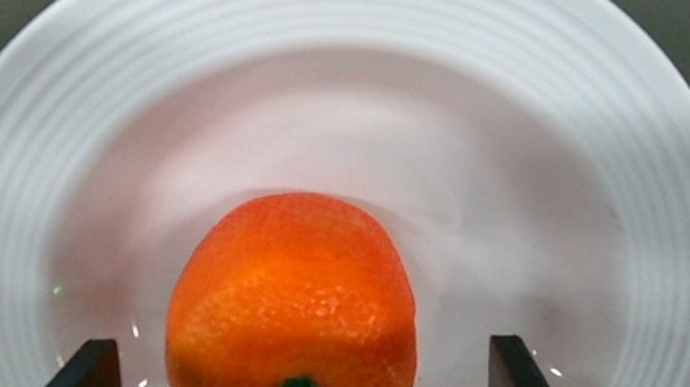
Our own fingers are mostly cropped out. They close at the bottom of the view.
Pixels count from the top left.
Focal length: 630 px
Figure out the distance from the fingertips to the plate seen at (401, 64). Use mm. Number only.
85
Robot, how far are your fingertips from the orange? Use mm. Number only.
30
